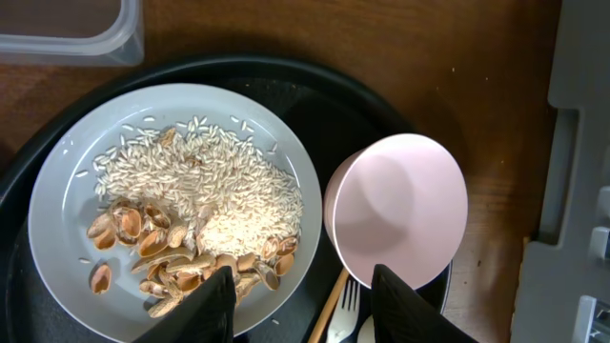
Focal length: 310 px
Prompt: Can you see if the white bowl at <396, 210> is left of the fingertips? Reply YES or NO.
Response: NO

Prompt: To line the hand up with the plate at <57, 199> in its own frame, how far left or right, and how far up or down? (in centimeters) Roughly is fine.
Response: The in-plane displacement from the gripper axis to the plate at <57, 199> amounts to 15 cm left and 3 cm down.

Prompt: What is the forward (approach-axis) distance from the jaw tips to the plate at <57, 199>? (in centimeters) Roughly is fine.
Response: 9 cm from the fingertips.

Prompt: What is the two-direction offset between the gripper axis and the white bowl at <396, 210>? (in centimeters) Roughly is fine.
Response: Move the gripper 8 cm right and 8 cm down.

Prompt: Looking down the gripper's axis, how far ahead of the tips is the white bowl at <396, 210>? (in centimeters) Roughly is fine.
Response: 17 cm in the pointing direction.

